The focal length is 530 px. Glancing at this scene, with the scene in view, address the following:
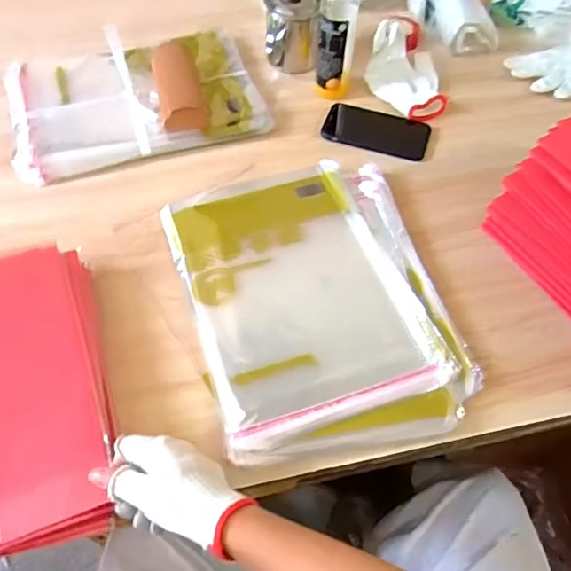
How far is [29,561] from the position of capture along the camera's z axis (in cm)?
113.8

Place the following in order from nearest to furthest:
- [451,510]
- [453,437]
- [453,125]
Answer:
[453,437] < [451,510] < [453,125]

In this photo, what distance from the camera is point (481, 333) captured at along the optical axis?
0.59m

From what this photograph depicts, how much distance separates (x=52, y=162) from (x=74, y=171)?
1.14 inches

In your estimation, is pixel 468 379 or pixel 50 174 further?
pixel 50 174

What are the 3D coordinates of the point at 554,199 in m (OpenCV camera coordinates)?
(0.301, -0.094, 0.594)

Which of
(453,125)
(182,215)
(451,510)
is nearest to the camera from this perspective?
(451,510)

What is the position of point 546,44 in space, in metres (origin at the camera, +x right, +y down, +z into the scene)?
(0.412, -0.378, 0.857)

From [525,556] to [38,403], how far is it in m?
0.54

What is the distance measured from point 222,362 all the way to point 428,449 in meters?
0.23

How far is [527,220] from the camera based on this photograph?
0.63 metres

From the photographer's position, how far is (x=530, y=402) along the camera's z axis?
54.5 centimetres

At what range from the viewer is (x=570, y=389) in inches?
21.71

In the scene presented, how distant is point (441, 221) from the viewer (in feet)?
2.26

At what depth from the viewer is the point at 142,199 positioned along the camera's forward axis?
69.1 centimetres

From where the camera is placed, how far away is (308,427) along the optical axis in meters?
0.52

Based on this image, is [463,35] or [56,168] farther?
[463,35]

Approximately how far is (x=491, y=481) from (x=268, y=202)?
17.46 inches

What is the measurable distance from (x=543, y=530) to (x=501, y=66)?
0.99m

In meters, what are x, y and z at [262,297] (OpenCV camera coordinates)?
(-0.027, 0.015, 0.603)

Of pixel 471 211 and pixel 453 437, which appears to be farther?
pixel 471 211

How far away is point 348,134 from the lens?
0.84 metres

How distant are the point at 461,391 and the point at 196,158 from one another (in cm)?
45.5
